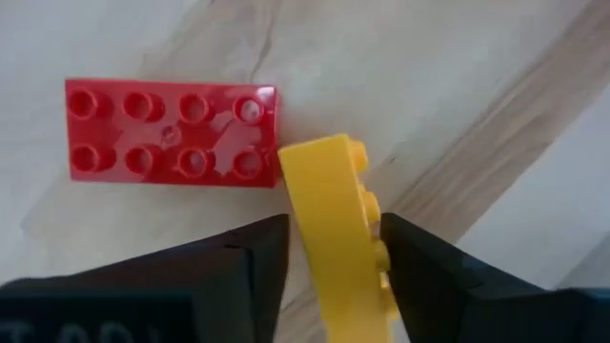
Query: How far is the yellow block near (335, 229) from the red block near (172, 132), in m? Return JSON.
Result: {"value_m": 0.056}
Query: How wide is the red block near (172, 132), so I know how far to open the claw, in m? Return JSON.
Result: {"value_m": 0.030}
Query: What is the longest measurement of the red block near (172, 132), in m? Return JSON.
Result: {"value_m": 0.062}
